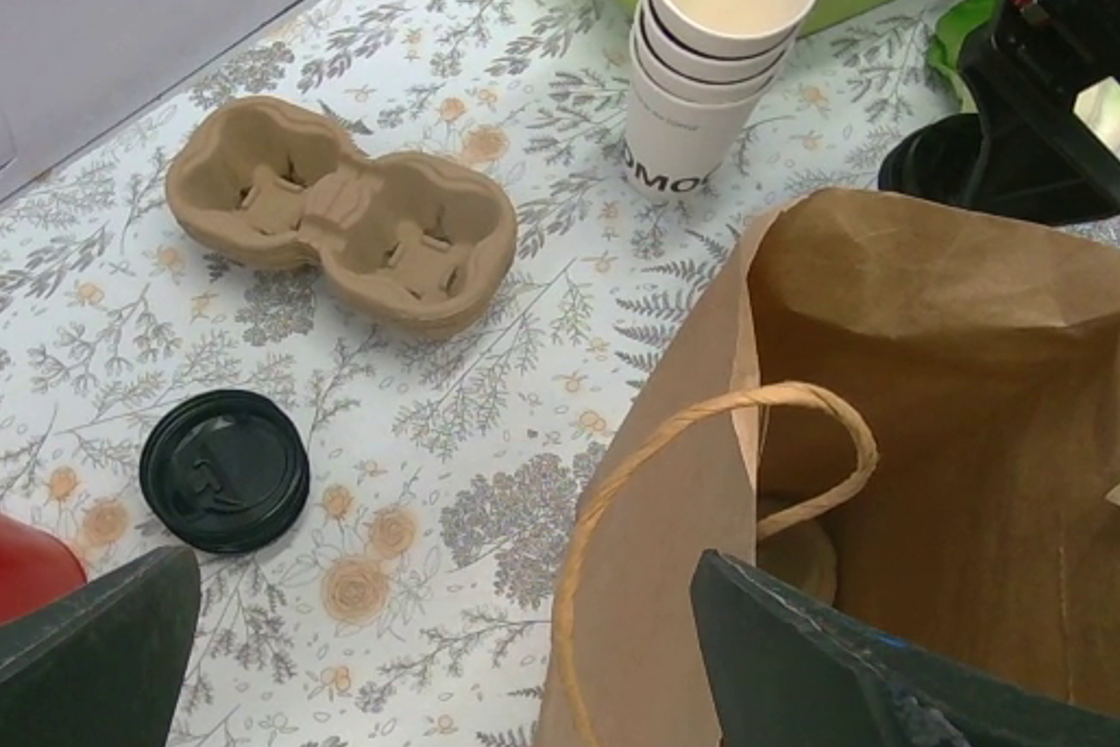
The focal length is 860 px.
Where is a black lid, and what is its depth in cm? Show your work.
Position in the image: (225, 469)
Opposite edges: (168, 413), (285, 530)
Apparent size = sqrt((285 - 168)^2 + (530 - 413)^2) = 165 px
True size ≈ 9.7 cm
Distance from the camera = focal length * true size / apparent size = 860 * 9.7 / 165 = 50.6 cm
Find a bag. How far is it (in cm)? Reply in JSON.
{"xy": [996, 349], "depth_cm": 26.3}
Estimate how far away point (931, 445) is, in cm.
33.1
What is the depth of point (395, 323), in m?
0.50
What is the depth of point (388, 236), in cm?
54.0
